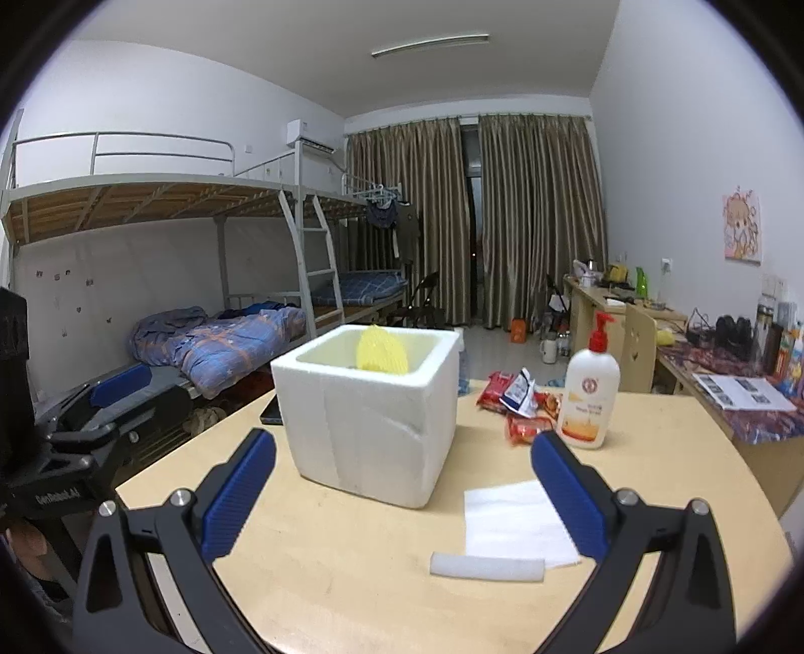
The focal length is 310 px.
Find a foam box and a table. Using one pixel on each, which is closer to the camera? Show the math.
Foam box: pixel (372, 413), depth ≈ 28.1 cm
Table: pixel (352, 579), depth ≈ 21.9 cm
Comparison: 21.9 < 28.1
Answer: table
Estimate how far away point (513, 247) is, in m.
3.290
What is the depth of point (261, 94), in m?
2.224
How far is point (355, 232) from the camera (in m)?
4.019
